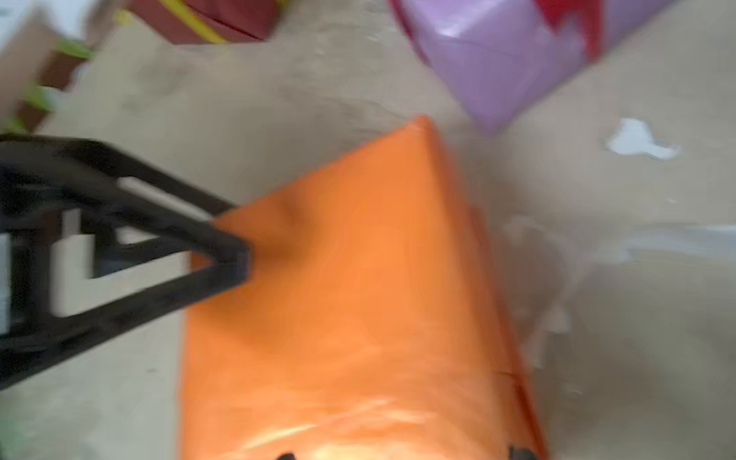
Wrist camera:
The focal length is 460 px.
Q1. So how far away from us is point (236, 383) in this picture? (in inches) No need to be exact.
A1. 7 in

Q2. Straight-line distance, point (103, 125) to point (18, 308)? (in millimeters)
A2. 388 mm

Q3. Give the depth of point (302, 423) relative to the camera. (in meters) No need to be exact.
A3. 0.17 m

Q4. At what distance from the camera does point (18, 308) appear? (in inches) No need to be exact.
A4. 6 in

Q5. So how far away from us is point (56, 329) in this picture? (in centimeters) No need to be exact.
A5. 15 cm

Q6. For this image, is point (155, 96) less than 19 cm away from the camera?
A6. no

